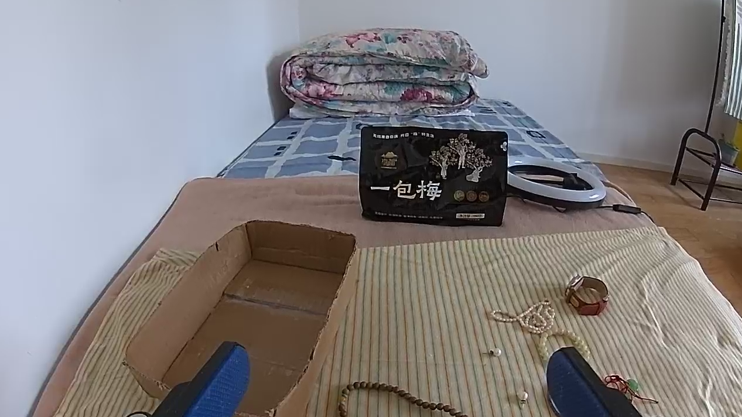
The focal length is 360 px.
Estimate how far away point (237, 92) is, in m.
0.904
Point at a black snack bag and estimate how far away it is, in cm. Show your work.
Location: (433, 177)
Edge pixels: (359, 171), (507, 180)
Span in the image = sqrt((507 - 359)^2 + (180 - 171)^2) = 148 px
Real span: about 23.6 cm
Depth = focal length * real span / span in the image = 360 * 23.6 / 148 = 57.4 cm
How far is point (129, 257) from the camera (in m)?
0.491
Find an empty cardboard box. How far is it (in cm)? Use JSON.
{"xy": [253, 309], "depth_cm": 39.7}
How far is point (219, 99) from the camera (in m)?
0.801
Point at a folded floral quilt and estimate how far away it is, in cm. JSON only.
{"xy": [382, 72], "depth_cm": 118.0}
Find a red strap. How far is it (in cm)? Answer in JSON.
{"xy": [587, 294], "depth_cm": 43.1}
